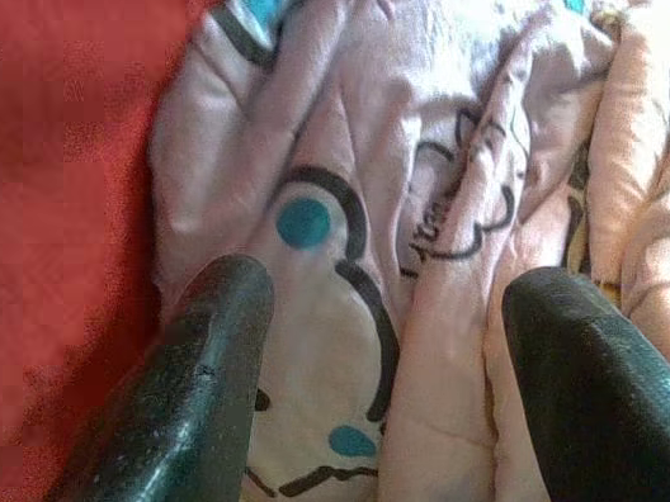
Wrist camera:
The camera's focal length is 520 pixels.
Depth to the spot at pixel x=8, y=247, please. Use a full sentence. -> Relative to the camera, the spot at pixel x=8, y=247 sits at a depth of 16.6 cm.
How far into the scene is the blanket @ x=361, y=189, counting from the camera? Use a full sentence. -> The scene depth at the blanket @ x=361, y=189 is 24.2 cm.
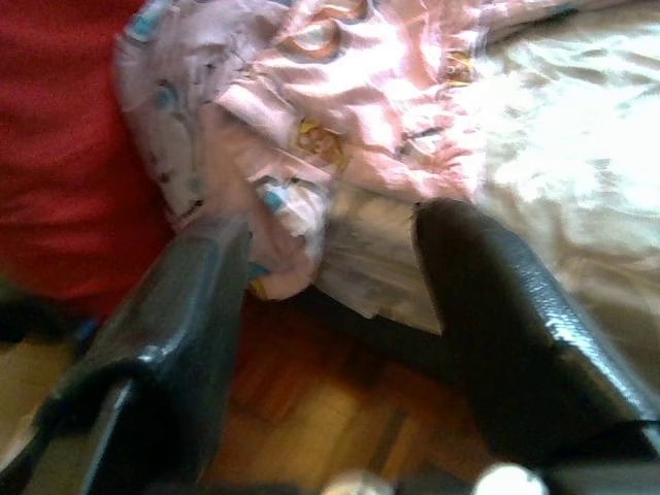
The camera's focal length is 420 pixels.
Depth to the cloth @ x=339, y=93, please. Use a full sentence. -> Relative to the camera, the cloth @ x=339, y=93 sits at a depth of 47.1 cm.
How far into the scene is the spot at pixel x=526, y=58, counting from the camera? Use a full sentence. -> The scene depth at the spot at pixel x=526, y=58 is 54.8 cm.
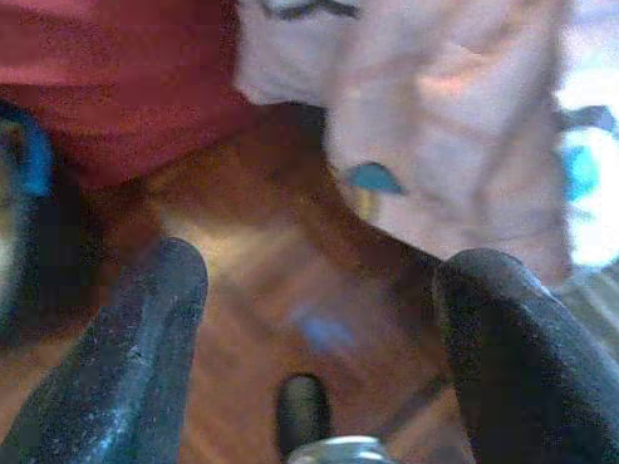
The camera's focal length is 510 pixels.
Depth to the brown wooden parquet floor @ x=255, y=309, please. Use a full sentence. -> Relative to the camera, the brown wooden parquet floor @ x=255, y=309 sits at a depth of 64.7 cm.
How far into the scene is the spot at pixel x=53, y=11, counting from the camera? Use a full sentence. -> The scene depth at the spot at pixel x=53, y=11 is 31.8 cm.
